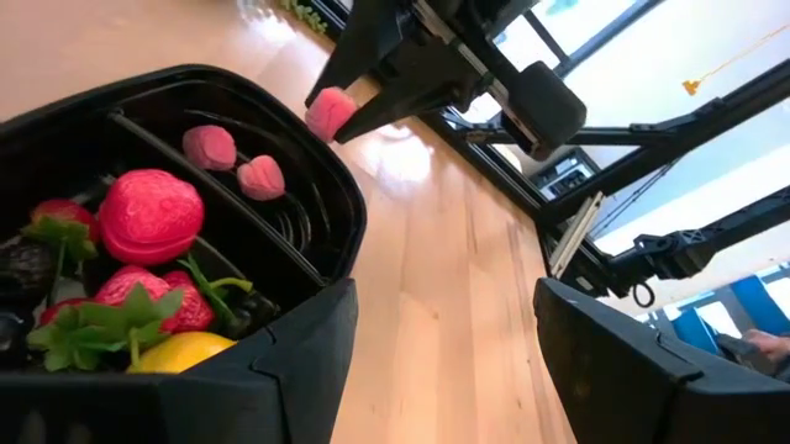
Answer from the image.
1. Between saying the yellow toy lemon is on the photo's right and saying it is on the photo's left, which is accurate, the second or the first?
[A] the second
[B] the first
A
2. Suppose a check flags an error unless the yellow toy lemon sits left of the gripper from the camera's view. Would the check pass?
[A] yes
[B] no
A
3. Turning the photo upside down by flipping it top to bottom, on which side would the pink fruit at (x=152, y=210) appear, left or right?
[A] right
[B] left
B
4. Would shifting the gripper to the left, as the camera sees it, shrink its sideways misalignment with the pink fruit at (x=152, y=210)?
[A] yes
[B] no
A
